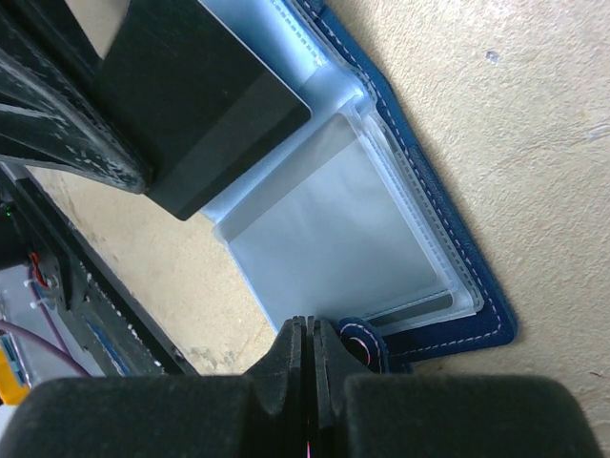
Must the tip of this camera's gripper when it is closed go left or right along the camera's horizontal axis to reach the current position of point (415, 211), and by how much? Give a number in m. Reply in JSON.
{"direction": "right", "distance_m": 0.028}

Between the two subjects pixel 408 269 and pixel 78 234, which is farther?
pixel 78 234

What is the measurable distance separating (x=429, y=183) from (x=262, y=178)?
2.32 inches

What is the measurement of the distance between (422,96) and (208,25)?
2.29 inches

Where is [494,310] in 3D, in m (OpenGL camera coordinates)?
(0.049, -0.021, -0.106)

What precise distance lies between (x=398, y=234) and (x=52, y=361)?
64.1cm

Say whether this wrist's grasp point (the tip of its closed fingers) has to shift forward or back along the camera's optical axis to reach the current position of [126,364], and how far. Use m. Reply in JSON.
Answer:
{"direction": "forward", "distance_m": 0.211}

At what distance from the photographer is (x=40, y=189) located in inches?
15.54

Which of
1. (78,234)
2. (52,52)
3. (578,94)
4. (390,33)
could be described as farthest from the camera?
(78,234)

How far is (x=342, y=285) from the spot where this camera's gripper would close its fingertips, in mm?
18

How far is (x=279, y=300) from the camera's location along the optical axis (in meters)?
0.16

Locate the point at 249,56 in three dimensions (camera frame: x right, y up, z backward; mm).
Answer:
(-15, 45, -110)

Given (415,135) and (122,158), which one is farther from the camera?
(122,158)

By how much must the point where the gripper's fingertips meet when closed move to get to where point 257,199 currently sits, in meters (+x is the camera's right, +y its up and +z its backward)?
(-0.019, 0.039, -0.001)

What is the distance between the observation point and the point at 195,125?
13.2 cm

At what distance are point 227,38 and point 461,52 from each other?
0.193 ft

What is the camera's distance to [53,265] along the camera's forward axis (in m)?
0.39

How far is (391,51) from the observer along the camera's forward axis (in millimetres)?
109

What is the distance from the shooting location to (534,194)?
0.311 ft

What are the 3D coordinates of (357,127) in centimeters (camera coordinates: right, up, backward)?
(1.4, 2.7, -11.2)

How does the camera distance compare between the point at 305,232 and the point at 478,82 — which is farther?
the point at 305,232

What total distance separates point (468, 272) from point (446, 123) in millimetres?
39

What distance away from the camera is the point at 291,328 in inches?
4.90

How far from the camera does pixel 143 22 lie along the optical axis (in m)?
0.11

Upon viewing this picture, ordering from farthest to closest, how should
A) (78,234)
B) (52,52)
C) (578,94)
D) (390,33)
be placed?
1. (78,234)
2. (52,52)
3. (390,33)
4. (578,94)

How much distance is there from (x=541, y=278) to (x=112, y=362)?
0.37 meters

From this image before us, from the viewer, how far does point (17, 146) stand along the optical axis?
14.8 centimetres
